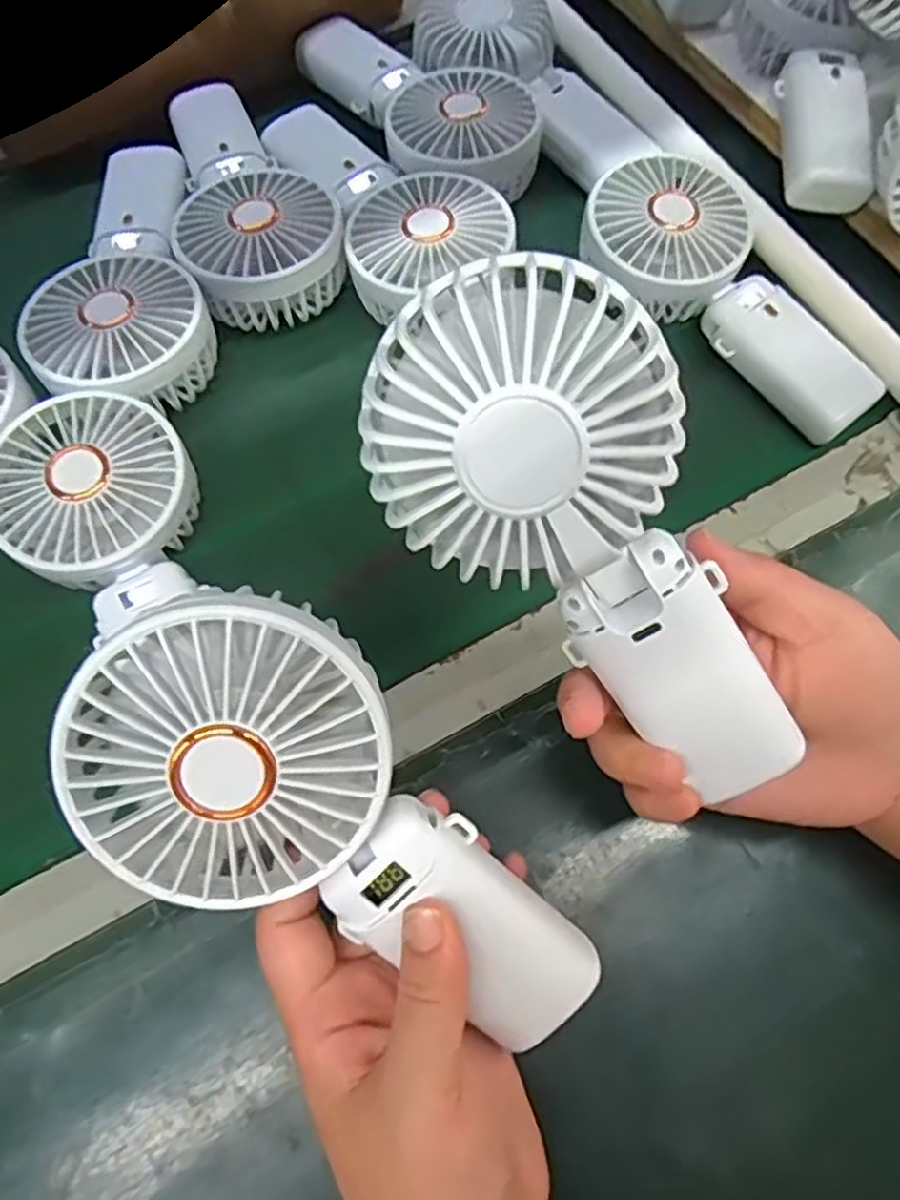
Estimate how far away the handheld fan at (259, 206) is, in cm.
42.2
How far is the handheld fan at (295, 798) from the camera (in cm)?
23.5
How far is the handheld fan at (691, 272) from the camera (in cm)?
39.7
